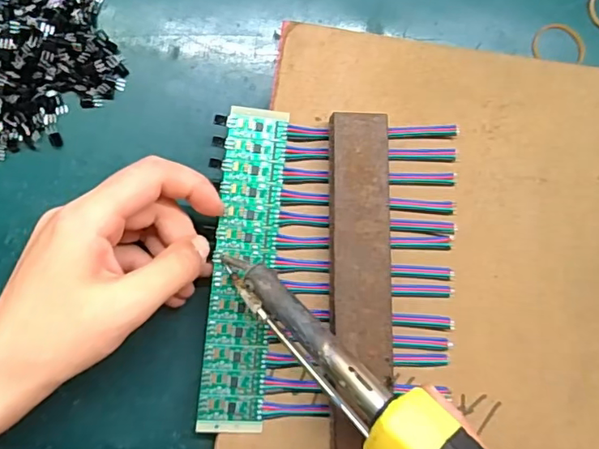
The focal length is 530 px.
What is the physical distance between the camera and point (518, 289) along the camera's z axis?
0.296 metres

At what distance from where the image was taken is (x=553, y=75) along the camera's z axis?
0.303 meters

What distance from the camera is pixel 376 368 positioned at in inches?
10.60

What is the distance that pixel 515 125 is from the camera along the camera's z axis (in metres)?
0.300

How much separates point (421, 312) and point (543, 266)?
0.073 metres

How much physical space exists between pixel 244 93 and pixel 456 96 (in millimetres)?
125

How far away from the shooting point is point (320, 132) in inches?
11.41

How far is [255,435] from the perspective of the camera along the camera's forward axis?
0.927ft

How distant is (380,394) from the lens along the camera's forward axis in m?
0.219

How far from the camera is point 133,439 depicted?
0.969 feet

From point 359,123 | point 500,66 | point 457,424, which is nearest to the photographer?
point 457,424

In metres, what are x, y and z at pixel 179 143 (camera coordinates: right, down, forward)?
(-0.069, -0.047, 0.301)

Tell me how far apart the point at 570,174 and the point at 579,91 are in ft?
0.167

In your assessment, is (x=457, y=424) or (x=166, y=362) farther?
(x=166, y=362)

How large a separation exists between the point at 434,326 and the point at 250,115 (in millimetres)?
151

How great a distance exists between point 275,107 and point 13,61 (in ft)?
0.475

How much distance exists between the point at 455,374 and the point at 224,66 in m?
0.214

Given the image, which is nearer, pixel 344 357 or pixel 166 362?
pixel 344 357

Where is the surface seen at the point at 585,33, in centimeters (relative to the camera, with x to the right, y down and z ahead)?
(18.5, -12.4, 32.6)

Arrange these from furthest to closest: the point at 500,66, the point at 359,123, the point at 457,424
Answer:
the point at 500,66, the point at 359,123, the point at 457,424

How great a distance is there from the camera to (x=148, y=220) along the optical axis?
0.865ft

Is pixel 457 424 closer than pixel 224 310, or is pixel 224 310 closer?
pixel 457 424

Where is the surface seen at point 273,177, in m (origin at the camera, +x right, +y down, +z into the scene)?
(-0.014, -0.026, 0.287)
